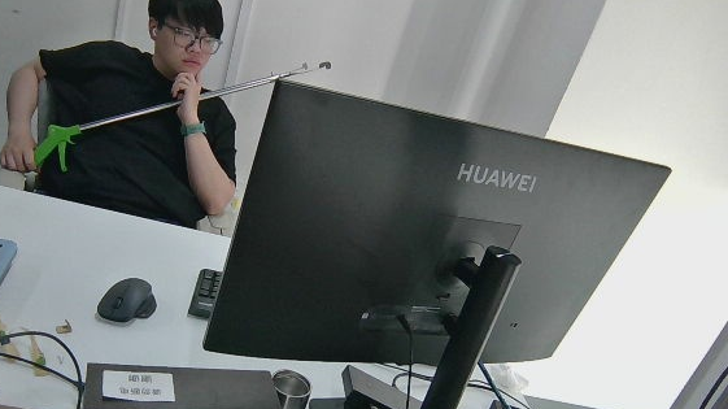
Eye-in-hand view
Suppose a bug flipped the camera feed horizontally. Would the green-handled grabber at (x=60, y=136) then show up to the left or right of the monitor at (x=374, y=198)?
Right

Would a robot that believes the mouse is further left than the monitor in this view be mistaken?
No

A helper must lay a rope straight from the camera to one object. Which requires the shortest rope, the green-handled grabber or the monitor?
The monitor

With the monitor in the right hand and the mouse in the left, each pinched across its width, which hand has the larger gap between its fingers, right arm or left arm?
Right arm

Suppose two copies of the green-handled grabber slid sideways at the same speed in opposite directions. Which way, right or left, is the one that exits the photo last going?
Right

When sorting by increasing size, is it an error if the monitor comes later than the mouse?
No

